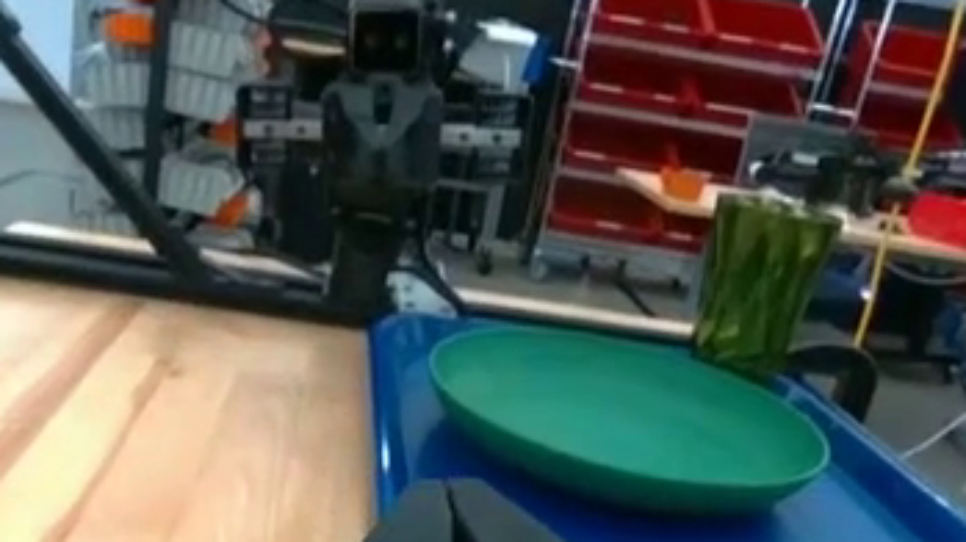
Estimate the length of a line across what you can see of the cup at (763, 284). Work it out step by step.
Physical size ≈ 8.0 cm
Edges: (703, 260), (808, 302)
Apparent size = √((808 − 703)² + (302 − 260)²) = 113 px
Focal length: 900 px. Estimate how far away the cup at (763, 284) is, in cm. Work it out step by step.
Distance from the camera = focal length × physical size / apparent size = 900 × 8.0 / 113 = 63.7 cm
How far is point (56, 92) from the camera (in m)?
0.699
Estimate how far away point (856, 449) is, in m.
0.601
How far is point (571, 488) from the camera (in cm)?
48.3
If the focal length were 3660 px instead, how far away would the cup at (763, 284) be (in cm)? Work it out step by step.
Distance from the camera = focal length × physical size / apparent size = 3660 × 8.0 / 113 = 259.1 cm
